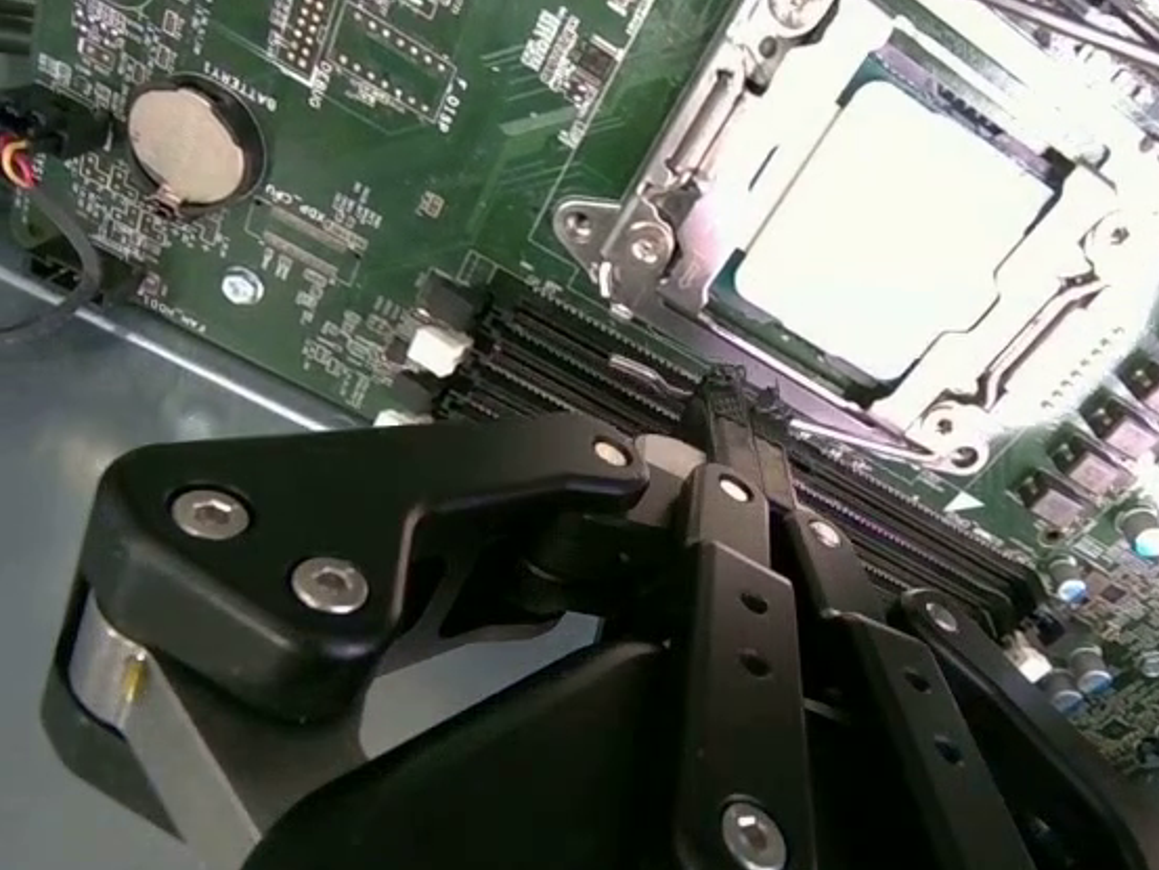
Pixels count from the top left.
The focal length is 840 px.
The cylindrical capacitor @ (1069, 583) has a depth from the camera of 19 centimetres.
